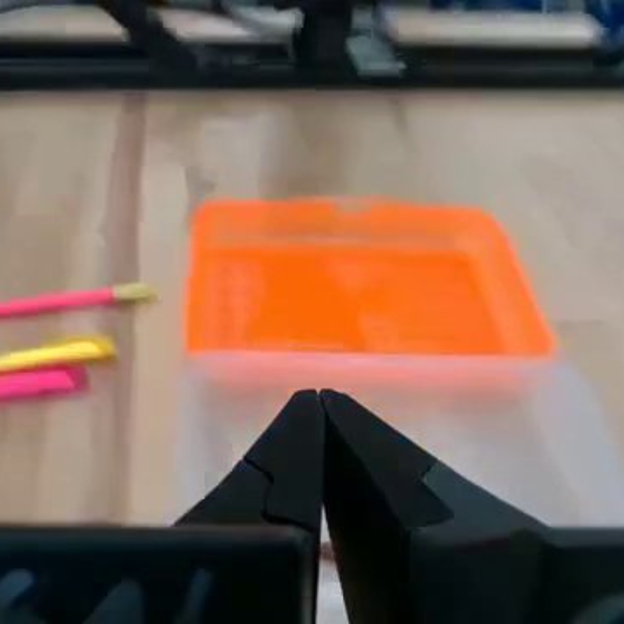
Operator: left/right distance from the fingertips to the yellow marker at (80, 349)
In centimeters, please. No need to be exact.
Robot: Estimate: 12 cm left.
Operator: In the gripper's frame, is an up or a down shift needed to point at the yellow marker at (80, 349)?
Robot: It's down.
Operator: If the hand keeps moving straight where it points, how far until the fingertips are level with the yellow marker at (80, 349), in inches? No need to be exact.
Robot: Looks like 8 in.
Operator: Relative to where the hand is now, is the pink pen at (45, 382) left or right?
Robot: My answer: left.
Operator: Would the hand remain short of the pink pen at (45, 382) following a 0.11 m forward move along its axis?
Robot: Yep
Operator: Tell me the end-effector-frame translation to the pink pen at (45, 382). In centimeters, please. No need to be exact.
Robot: Go 13 cm left, 9 cm down and 18 cm forward.
